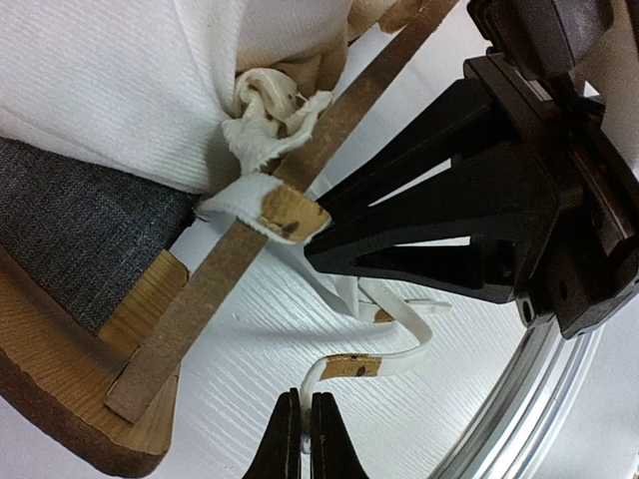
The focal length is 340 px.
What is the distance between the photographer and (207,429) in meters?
0.155

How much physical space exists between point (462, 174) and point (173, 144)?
79 mm

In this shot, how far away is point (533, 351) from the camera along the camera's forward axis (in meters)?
0.236

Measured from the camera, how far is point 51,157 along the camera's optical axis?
0.077 metres

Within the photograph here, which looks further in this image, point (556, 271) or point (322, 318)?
point (322, 318)

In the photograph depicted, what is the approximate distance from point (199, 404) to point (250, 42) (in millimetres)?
165

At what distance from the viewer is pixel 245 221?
0.074 m

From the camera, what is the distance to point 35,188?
75 millimetres

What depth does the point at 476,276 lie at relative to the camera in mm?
113

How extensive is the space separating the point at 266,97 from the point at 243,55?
15mm

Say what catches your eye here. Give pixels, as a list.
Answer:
- white tie strap [384,363]

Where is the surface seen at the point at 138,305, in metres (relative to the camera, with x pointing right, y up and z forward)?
(-0.045, -0.019, 0.080)

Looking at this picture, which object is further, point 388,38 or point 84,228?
point 388,38

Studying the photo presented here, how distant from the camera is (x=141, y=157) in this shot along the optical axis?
7.9 centimetres

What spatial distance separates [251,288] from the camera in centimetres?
17.3

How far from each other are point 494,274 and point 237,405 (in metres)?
0.140

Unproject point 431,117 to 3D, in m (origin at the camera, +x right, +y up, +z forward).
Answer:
(0.040, 0.039, 0.103)

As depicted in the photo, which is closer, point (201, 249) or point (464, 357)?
point (201, 249)
